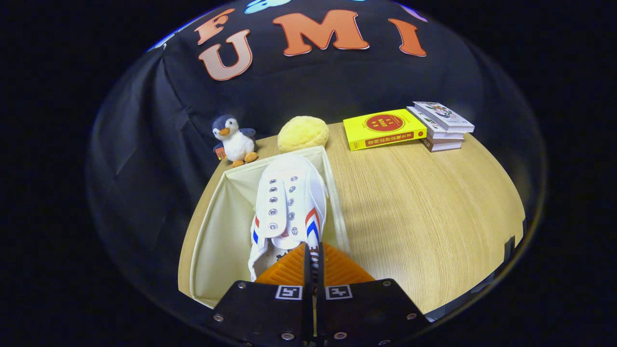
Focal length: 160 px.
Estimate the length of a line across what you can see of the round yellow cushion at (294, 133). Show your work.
Physical size ≈ 15.9 cm
Endpoints: (277, 136), (328, 129)
Size in the image = sqrt((328 - 277)^2 + (136 - 129)^2) = 51 px
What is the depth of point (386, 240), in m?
0.265
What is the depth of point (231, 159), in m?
0.564
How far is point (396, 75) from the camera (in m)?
0.483
